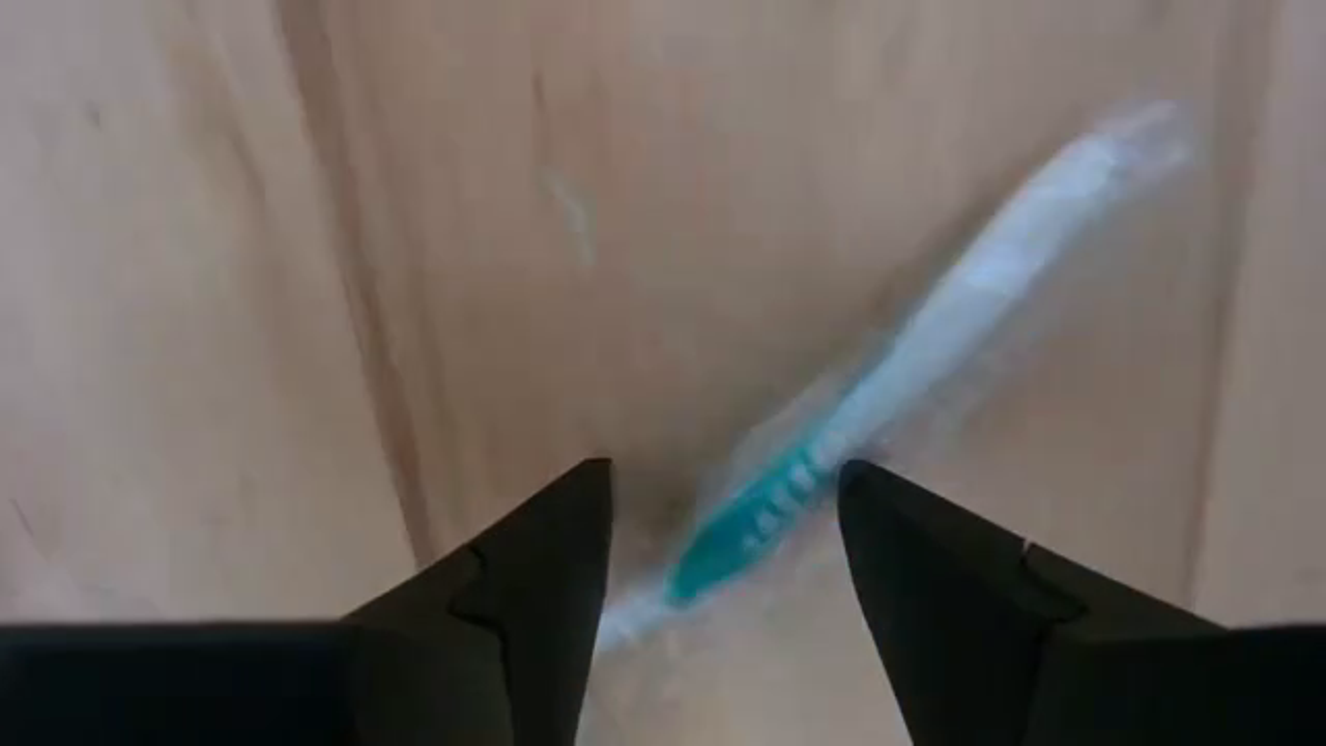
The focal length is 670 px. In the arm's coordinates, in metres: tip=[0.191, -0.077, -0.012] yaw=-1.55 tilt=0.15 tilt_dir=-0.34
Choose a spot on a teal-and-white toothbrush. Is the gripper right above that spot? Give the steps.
Teal-and-white toothbrush: at (871, 394)
Going straight down, the gripper lands at: (726, 486)
Offset right in the picture ≈ 0.024 m
Offset up in the picture ≈ 0.016 m
Picture right, in the arm's axes = (cos(yaw), sin(yaw)) = (cos(-1.55), sin(-1.55)) = (0.021, -1.000)
Picture up, in the arm's axes = (-sin(yaw), cos(yaw)) = (1.000, 0.021)
Move = offset right × picture right + offset up × picture up = 0.024 × (0.021, -1.000) + 0.016 × (1.000, 0.021) = (0.017, -0.024) m
New position = tip + move = (0.191, -0.077) + (0.017, -0.024) = (0.208, -0.101) m
Length of the move = √(0.017² + (-0.024)²) = 0.029 m
Lined up (within 0.02 m)? 0.029 ≥ 0.02, so no
